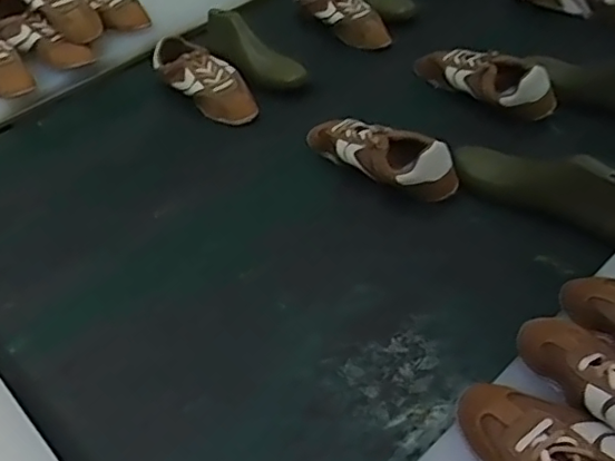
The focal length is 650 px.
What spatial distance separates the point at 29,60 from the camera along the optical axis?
1.091m

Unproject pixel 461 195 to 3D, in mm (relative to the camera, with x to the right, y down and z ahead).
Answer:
(205, -47, 857)

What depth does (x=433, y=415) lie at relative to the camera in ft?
2.090

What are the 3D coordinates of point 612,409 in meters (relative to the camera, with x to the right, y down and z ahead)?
(0.245, 0.144, 0.520)

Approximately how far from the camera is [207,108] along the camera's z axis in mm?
1033

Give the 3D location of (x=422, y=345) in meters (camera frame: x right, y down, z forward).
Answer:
(0.126, 0.126, 0.704)

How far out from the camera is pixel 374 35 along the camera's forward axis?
3.885 feet

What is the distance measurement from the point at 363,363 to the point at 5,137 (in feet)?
2.387

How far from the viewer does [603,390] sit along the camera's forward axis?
1.735 ft

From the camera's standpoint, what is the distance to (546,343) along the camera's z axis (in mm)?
580

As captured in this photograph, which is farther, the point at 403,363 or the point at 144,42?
the point at 144,42

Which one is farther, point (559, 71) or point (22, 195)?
point (22, 195)

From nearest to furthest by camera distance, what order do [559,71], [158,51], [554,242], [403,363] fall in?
1. [403,363]
2. [554,242]
3. [559,71]
4. [158,51]

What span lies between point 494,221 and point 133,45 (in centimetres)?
68.1

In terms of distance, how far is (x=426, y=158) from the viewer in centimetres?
81.3

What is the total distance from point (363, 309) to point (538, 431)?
0.823ft

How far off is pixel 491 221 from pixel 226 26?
0.578 m

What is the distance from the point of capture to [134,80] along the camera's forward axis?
44.82 inches

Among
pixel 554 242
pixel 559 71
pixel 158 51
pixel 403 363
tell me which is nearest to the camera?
pixel 403 363

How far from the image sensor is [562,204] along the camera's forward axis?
2.746 ft

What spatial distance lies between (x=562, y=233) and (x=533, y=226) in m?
0.036

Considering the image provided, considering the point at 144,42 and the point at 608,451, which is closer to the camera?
the point at 608,451

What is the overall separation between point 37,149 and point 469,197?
0.713m
